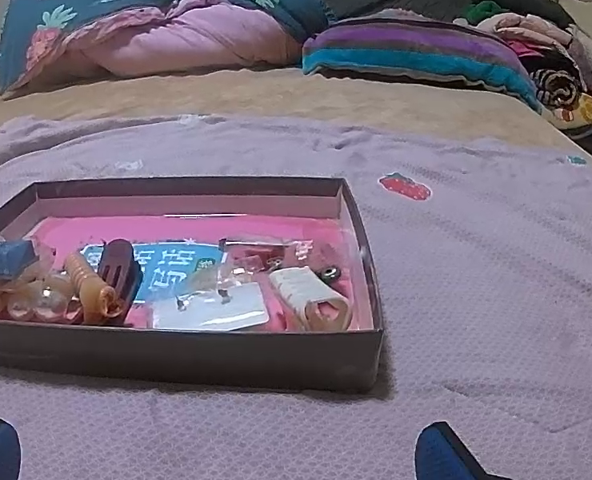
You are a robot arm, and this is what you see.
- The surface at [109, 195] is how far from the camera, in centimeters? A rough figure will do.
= 44
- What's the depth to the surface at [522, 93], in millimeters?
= 1178
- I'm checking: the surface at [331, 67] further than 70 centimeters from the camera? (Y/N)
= Y
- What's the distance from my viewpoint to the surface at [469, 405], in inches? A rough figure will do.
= 10
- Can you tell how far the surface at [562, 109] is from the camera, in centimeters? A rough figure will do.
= 145
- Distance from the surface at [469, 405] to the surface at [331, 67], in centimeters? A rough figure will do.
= 111
